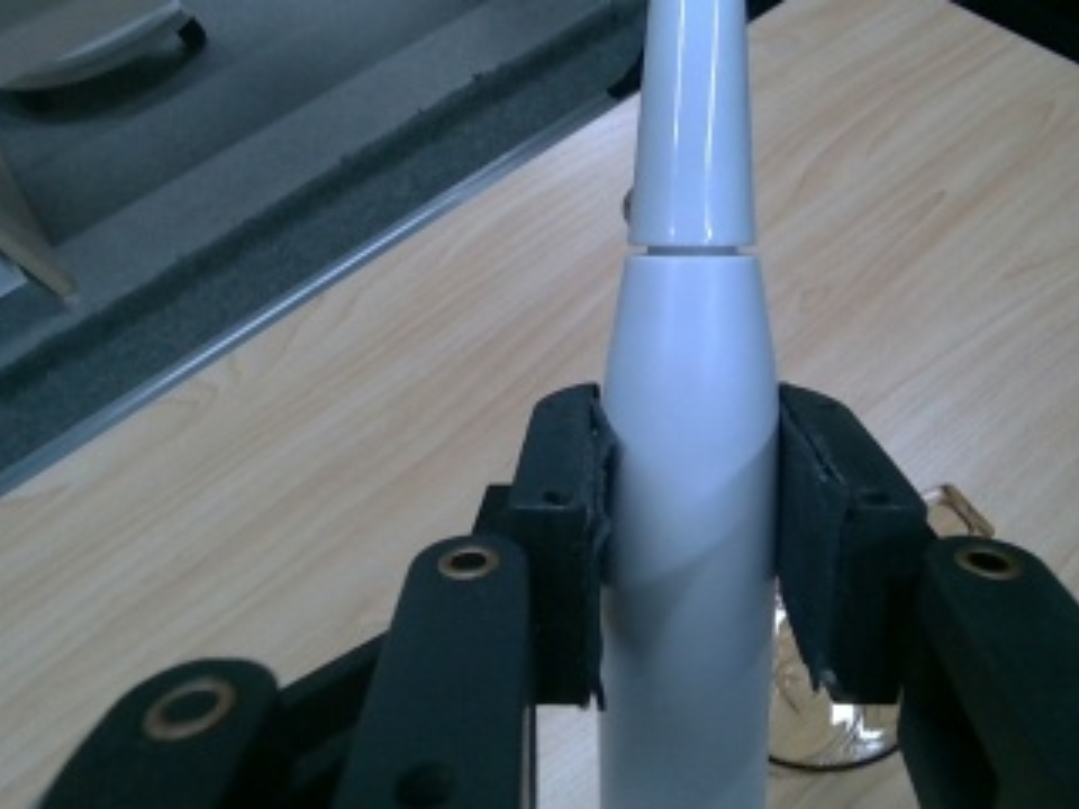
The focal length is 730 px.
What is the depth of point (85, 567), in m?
0.34
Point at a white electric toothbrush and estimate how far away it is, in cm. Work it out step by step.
Location: (692, 396)
Edges: (605, 403), (776, 405)
Span in the image = √((776 − 605)² + (405 − 403)²) = 171 px
True span ≈ 2.2 cm
Distance = focal length × true span ÷ span in the image = 730 × 2.2 ÷ 171 = 9.4 cm
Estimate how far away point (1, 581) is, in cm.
33.9
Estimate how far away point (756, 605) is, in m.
0.10
